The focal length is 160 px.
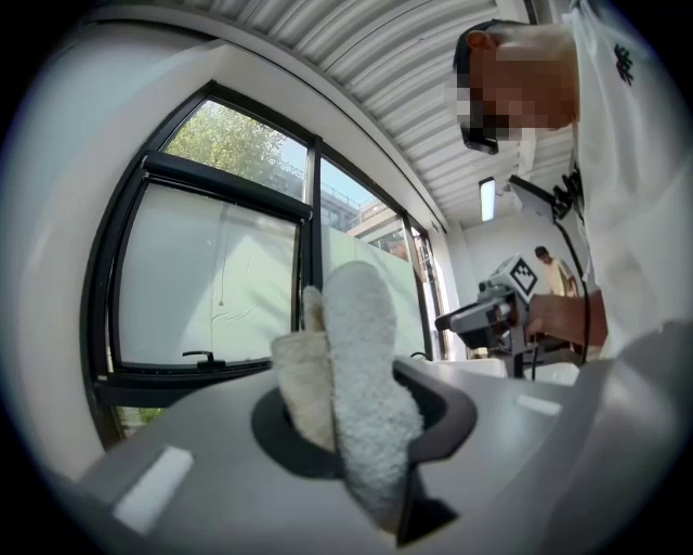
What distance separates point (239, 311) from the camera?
63.9 cm

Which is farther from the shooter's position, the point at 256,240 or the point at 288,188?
the point at 288,188

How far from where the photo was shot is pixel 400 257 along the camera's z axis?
6.198 ft

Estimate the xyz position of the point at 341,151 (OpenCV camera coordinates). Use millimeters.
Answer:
(-95, -1162, 1326)

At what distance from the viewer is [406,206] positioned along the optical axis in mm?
2179

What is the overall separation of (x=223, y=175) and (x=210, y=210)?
173 mm

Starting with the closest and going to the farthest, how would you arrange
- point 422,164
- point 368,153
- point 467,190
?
point 368,153 < point 422,164 < point 467,190

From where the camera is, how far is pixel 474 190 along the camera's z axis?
2043 millimetres

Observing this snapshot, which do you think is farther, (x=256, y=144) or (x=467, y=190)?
(x=467, y=190)

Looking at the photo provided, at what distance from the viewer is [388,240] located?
185.6 cm

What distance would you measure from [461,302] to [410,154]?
246.9 cm

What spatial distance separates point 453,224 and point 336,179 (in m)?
2.63

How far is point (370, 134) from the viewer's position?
1.20m

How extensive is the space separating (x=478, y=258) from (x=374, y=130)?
285.8 cm

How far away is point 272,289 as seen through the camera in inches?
30.24

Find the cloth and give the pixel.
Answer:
[353, 368]

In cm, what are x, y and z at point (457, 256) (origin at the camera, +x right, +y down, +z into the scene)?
(198.6, -33.9, 275.0)

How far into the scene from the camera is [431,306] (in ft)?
7.34
